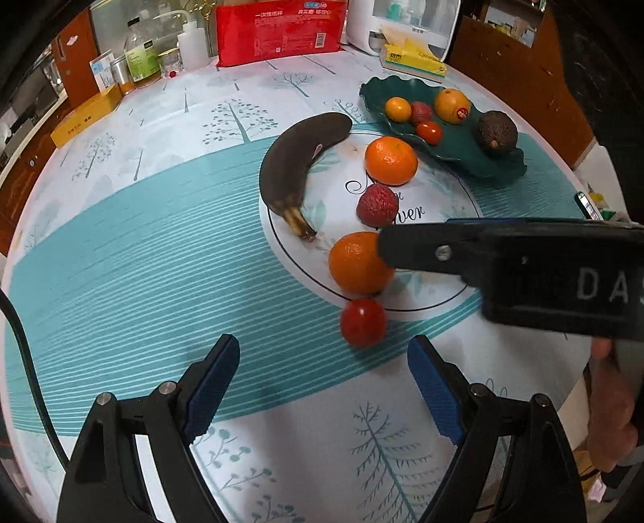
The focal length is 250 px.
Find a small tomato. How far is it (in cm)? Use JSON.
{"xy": [362, 321], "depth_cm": 12.6}
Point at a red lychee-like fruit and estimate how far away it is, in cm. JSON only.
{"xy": [376, 204], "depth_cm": 15.8}
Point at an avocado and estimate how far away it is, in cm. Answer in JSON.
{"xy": [498, 131], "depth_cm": 20.8}
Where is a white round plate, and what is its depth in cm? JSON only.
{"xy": [442, 192], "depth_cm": 20.6}
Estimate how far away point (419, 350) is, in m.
0.10
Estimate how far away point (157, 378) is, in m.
0.12
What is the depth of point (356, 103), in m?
0.27
